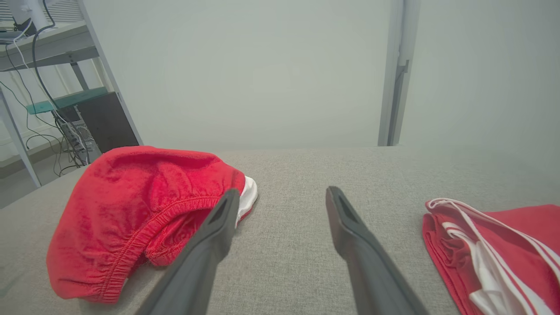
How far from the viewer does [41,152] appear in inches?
53.63

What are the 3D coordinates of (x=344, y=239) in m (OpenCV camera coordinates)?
(0.024, 0.031, 0.081)

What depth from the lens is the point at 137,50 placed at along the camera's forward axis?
0.693 metres

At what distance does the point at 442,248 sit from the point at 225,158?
39.2 centimetres

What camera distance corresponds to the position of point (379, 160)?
1.257ft

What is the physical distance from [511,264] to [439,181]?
0.535ft

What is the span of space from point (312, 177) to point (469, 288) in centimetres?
22.2

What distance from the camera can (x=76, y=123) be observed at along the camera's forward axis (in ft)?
3.466

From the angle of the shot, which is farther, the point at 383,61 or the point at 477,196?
the point at 383,61

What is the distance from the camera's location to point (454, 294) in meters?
0.178

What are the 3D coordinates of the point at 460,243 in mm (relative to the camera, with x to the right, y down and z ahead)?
(165, 79, 191)

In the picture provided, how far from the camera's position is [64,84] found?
1590 millimetres

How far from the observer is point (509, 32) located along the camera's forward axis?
1.653 feet

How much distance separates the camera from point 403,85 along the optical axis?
626 millimetres

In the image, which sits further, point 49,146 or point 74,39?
point 49,146

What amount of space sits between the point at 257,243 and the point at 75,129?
1304 mm

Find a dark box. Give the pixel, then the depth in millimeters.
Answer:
(109, 123), 1186 millimeters

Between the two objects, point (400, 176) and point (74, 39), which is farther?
point (74, 39)
